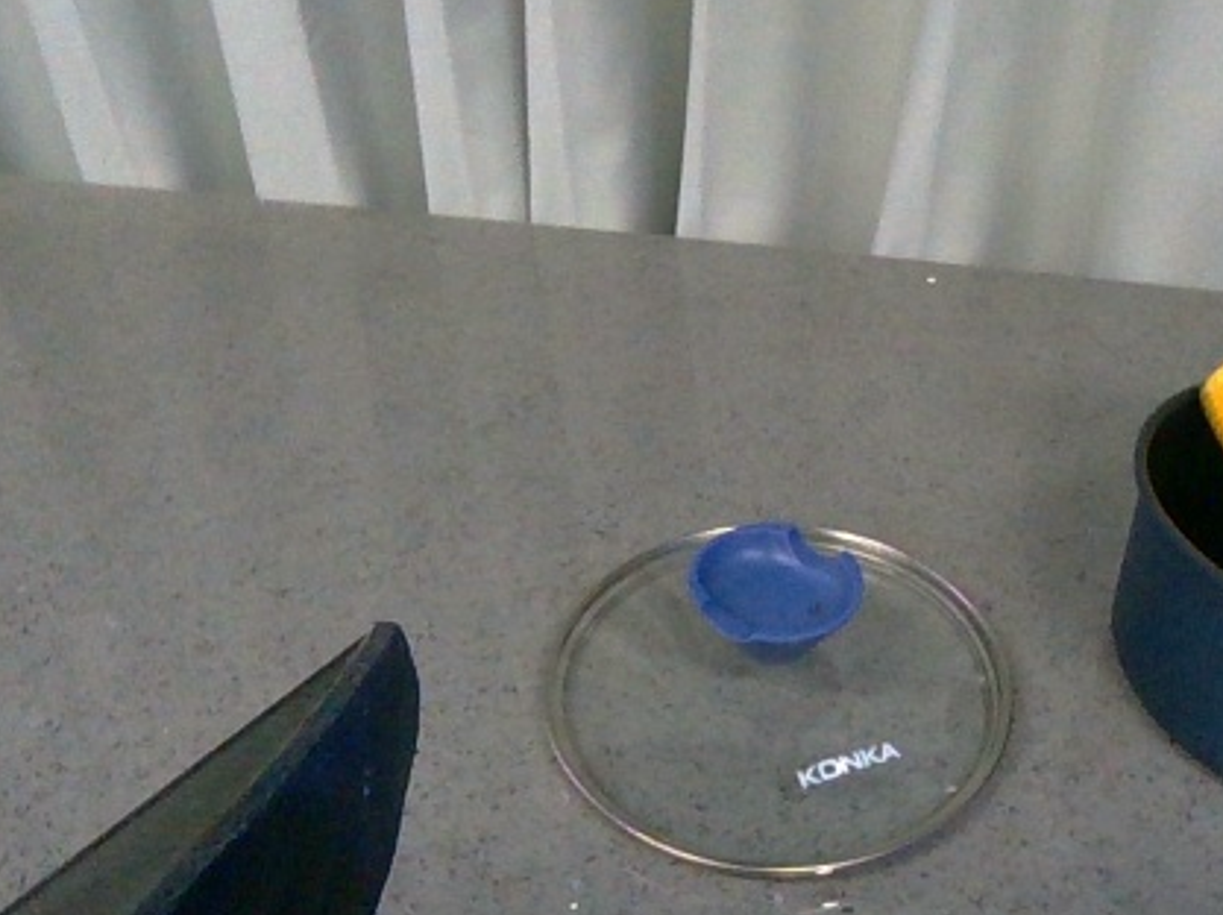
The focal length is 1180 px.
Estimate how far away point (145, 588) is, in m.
0.472
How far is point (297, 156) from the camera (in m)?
0.780
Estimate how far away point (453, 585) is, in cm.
47.6
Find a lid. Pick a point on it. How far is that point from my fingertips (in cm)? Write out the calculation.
Where the fingertips would meet: at (869, 673), depth ≈ 10.2 cm
Lid: at (778, 702), depth ≈ 42.2 cm
Ahead = object depth - fingertip depth = 42.2 - 10.2 = 32.0 cm
Right of the fingertips ≈ -0.5 cm
Down from the fingertips ≈ 7.8 cm
Straight-line distance = √(ahead² + right² + down²) = √(32.0² + (-0.5)² + 7.8²) = 32.9 cm
